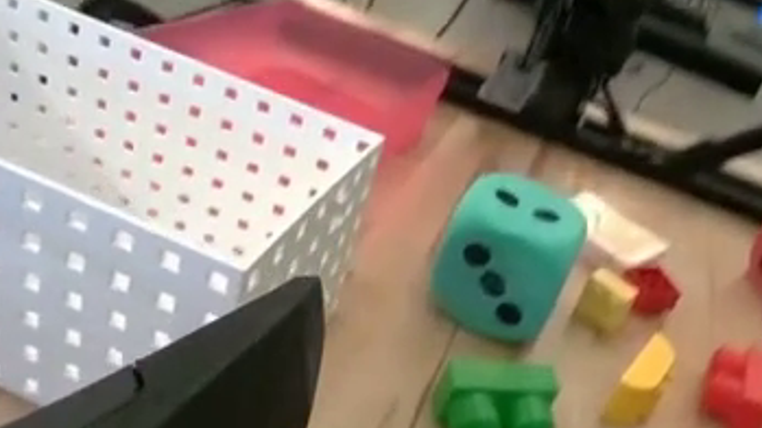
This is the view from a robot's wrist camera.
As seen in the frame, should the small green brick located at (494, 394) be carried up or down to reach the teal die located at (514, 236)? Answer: up
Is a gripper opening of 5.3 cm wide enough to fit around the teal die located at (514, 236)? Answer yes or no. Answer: No
